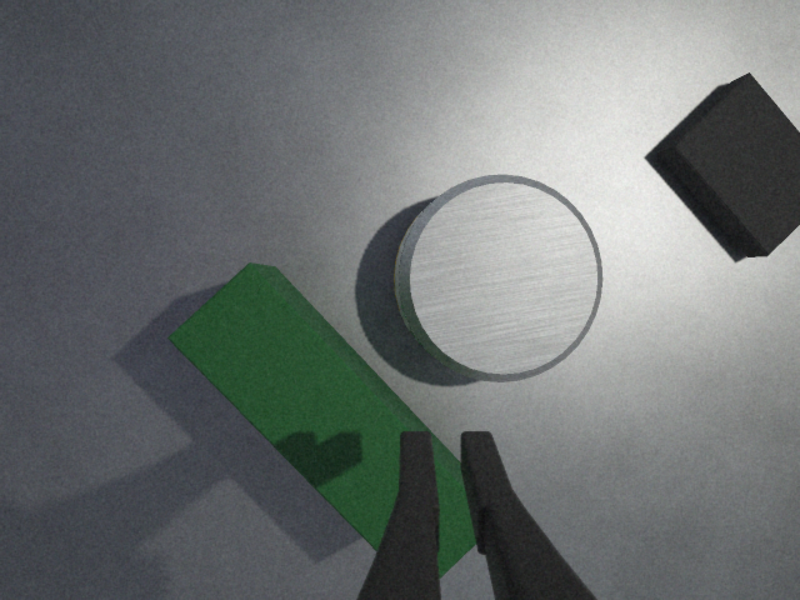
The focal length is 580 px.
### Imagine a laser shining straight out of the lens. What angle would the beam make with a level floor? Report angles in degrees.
85

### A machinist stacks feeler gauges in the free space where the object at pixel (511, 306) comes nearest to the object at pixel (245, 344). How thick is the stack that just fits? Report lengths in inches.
0.9

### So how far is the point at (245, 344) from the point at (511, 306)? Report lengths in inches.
4.2

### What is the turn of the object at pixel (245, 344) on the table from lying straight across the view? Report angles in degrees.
47

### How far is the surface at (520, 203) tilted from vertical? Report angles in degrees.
90

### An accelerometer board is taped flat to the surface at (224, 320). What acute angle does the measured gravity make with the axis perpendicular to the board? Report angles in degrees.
0

